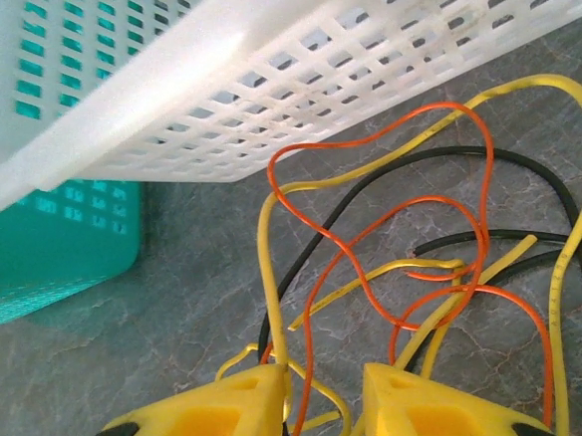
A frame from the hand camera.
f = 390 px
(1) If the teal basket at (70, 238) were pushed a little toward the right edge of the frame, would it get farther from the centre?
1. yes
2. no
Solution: 2.
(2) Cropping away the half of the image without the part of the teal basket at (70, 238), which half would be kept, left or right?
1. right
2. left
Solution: 2.
